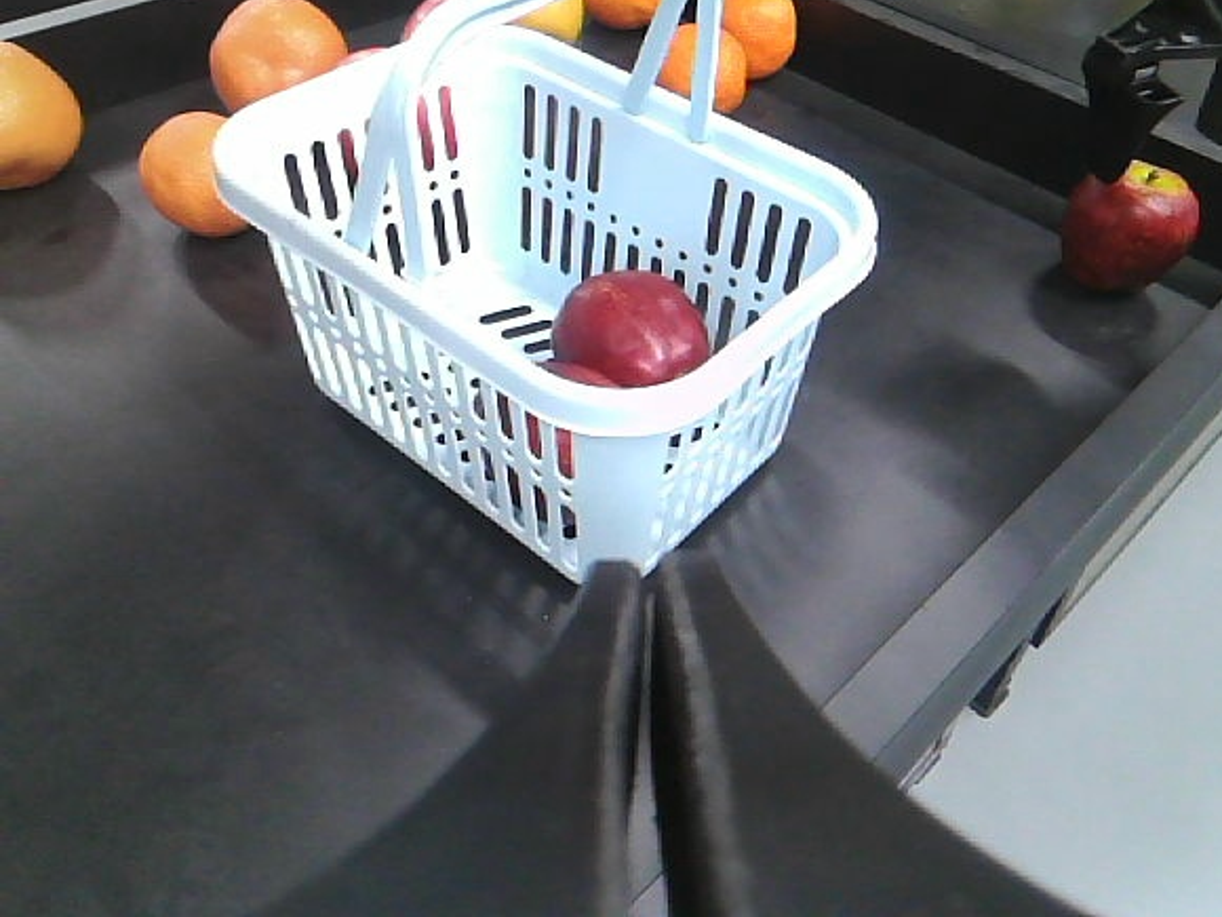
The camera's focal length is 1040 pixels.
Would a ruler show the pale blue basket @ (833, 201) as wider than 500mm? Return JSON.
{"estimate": false}
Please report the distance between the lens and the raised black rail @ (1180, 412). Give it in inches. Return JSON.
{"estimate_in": 18.6}
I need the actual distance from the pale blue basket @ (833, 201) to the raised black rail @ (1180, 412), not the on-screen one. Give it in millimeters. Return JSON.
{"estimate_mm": 185}
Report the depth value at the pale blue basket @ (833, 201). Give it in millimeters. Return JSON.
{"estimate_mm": 469}
